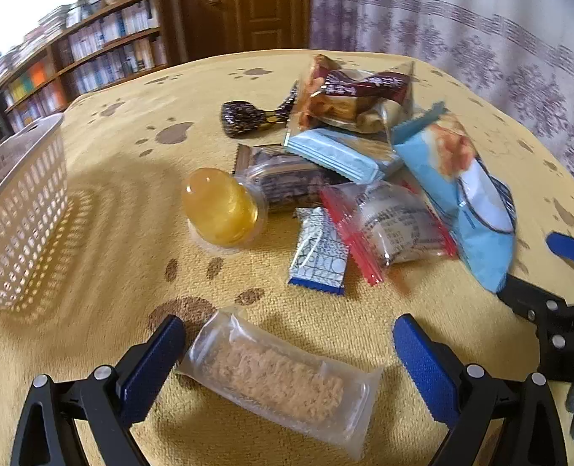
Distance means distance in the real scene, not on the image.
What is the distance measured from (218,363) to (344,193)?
102 millimetres

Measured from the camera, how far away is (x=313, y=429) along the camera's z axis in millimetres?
81

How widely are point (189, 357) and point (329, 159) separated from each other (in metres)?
0.126

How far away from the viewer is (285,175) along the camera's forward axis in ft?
0.503

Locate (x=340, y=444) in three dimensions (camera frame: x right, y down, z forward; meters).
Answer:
(0.022, 0.084, 0.077)

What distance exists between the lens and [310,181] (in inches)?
5.89

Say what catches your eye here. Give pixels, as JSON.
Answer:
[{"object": "clear-wrapped bar", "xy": [282, 383]}, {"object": "white basket", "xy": [16, 230]}]

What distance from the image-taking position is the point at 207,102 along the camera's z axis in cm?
26.7

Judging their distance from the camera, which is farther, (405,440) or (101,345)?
(101,345)

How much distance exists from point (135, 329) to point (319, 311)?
9.3cm

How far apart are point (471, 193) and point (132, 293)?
183 mm

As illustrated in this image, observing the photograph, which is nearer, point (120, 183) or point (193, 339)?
point (193, 339)

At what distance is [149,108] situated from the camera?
268 millimetres

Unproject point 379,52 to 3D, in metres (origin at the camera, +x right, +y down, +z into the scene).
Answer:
(0.388, -0.772, 0.852)

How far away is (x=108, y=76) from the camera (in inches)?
44.69

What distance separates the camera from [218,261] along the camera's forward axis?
135 millimetres

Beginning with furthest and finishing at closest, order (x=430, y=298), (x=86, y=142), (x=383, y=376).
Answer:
1. (x=86, y=142)
2. (x=430, y=298)
3. (x=383, y=376)

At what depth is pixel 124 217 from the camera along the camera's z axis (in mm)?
156
